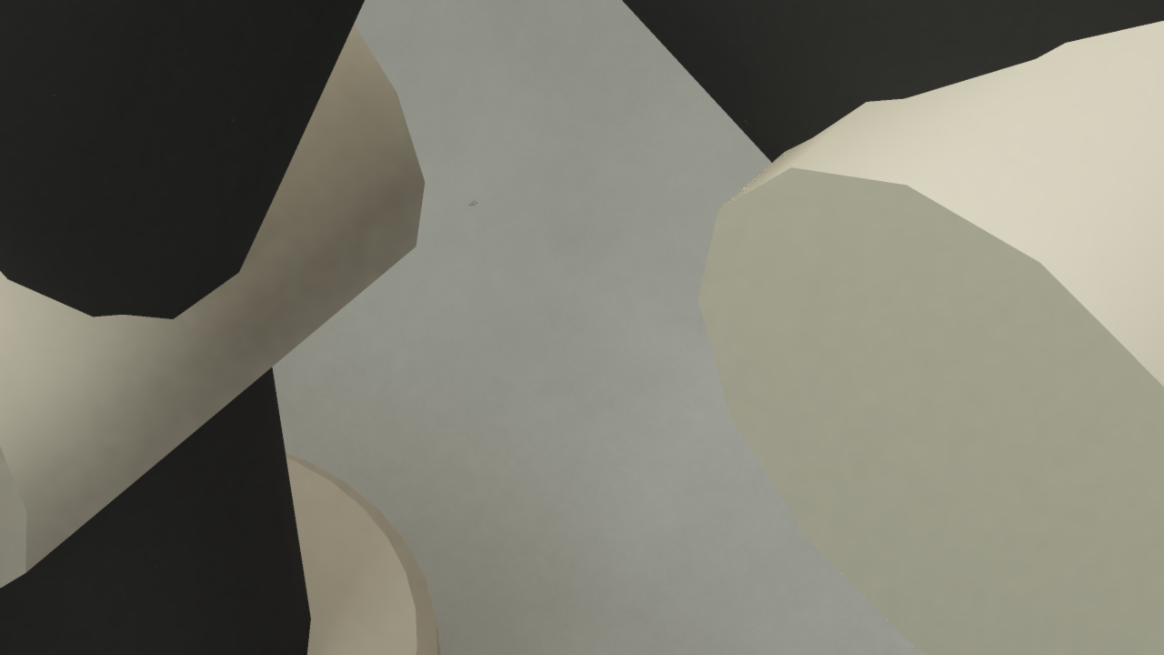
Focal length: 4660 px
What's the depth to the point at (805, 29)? Approx. 611 mm
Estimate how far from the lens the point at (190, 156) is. Approx. 774 mm
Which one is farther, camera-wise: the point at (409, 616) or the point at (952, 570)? The point at (409, 616)
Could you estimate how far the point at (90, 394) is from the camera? Approx. 829 mm
